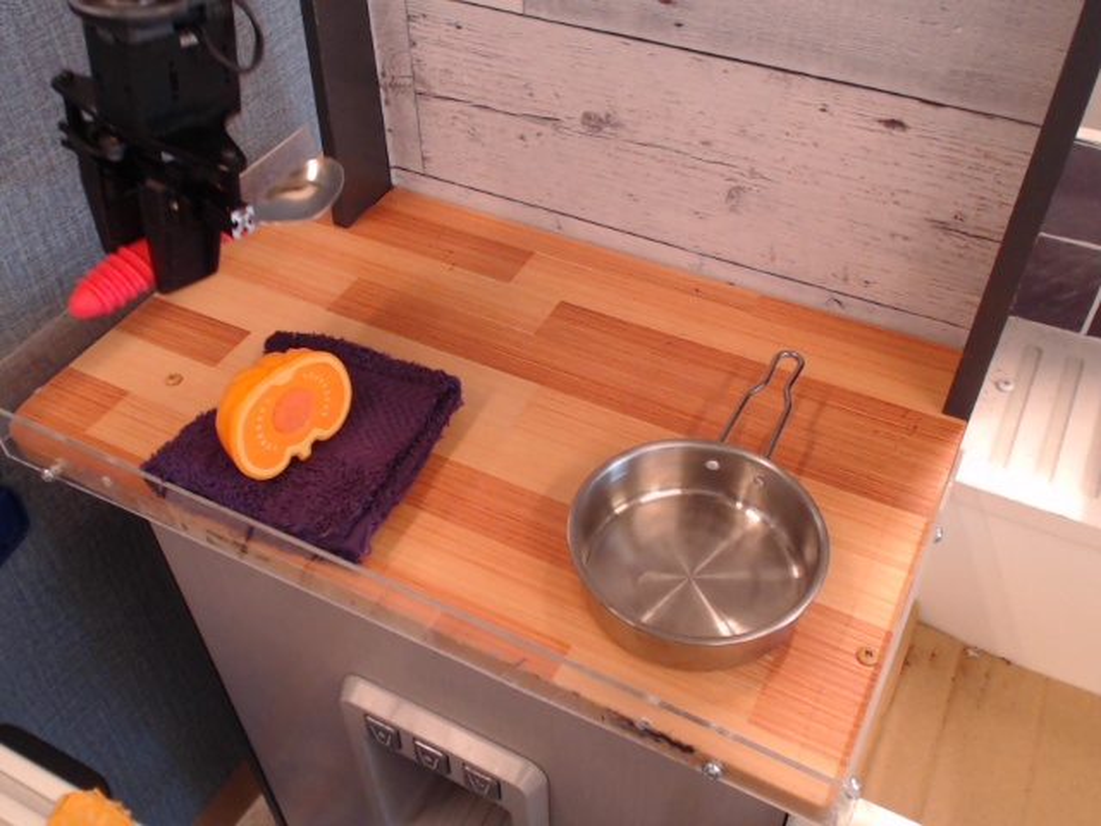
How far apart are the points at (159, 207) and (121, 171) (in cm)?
3.7
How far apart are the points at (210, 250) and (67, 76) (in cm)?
8.6
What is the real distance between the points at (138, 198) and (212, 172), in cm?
5.0
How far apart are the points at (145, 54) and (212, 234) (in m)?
0.07
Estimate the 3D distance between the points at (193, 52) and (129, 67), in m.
0.03
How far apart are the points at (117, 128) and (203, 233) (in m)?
0.05
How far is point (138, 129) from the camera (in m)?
0.38
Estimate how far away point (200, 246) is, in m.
0.41
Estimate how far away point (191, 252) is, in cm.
41.1
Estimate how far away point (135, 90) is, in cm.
36.6
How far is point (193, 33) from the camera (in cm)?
37.3
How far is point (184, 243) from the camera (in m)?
0.41
